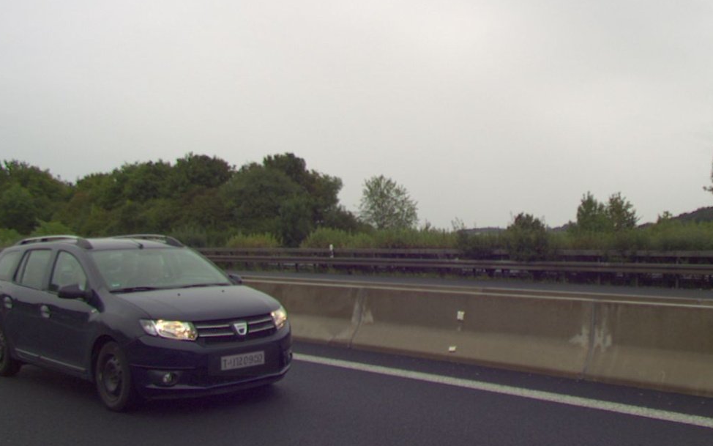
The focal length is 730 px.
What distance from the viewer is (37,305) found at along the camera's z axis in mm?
7651

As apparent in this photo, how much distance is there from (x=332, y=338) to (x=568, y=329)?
3605mm

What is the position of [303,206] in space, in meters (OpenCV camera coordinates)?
(-5.48, -1.73, 78.83)

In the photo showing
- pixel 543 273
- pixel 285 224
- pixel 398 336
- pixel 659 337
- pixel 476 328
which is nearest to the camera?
pixel 659 337

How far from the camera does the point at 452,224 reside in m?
28.3

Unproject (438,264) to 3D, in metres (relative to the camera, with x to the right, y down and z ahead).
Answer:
(3.30, 1.59, 28.69)

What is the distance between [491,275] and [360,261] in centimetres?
767

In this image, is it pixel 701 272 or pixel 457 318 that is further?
pixel 701 272

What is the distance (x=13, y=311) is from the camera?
7.98 meters

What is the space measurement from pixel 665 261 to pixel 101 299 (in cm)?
2140

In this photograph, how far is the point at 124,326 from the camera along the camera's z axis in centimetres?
711

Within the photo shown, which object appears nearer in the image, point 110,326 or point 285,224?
point 110,326

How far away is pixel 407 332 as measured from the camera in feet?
30.6

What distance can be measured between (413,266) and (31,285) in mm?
22740

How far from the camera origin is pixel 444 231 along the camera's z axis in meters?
29.8

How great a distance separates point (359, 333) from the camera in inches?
391

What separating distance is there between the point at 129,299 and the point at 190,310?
0.64 m

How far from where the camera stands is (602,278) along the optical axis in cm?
2428

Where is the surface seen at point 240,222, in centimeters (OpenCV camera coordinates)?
(-1239, -4, 8064)

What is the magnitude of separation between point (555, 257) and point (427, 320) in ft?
56.2

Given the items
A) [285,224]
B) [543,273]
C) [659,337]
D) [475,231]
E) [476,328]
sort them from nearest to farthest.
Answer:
[659,337] → [476,328] → [543,273] → [475,231] → [285,224]

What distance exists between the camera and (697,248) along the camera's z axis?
71.8 feet

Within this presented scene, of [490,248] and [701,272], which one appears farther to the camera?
[490,248]
